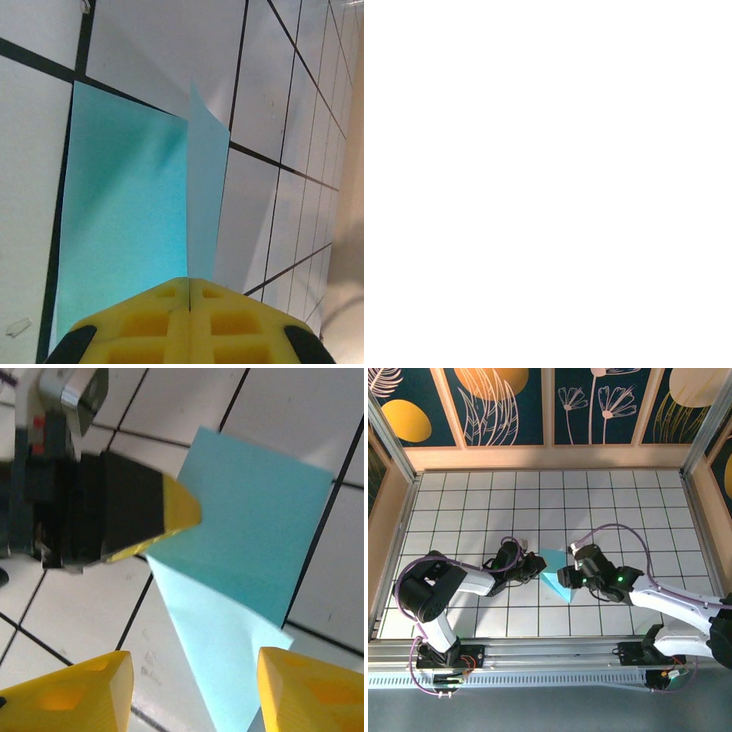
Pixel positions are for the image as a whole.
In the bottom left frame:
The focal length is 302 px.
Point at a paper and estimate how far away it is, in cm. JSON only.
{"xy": [256, 528], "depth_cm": 21.4}
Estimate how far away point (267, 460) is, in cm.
22.4
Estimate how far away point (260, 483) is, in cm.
22.1
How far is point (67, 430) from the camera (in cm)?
14.0
